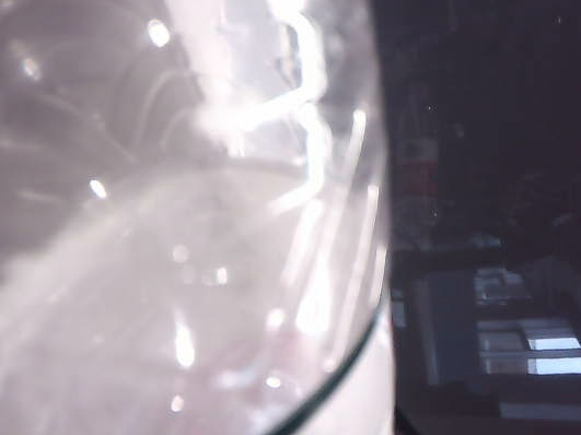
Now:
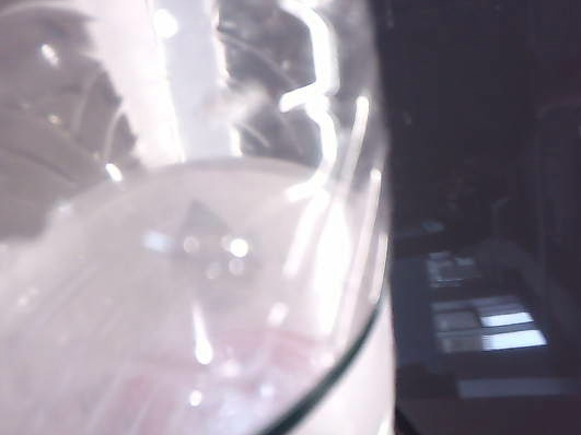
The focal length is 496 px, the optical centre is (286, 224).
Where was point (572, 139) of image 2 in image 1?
out of view
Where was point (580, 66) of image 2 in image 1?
out of view
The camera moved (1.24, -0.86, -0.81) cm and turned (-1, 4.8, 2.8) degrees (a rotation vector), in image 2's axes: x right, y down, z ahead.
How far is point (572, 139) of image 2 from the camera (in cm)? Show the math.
Match in image 1: out of view, so can't triangulate
Estimated depth ≈ 40.1 cm
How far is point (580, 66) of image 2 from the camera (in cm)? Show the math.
Match in image 1: out of view, so can't triangulate
Estimated depth ≈ 39.4 cm
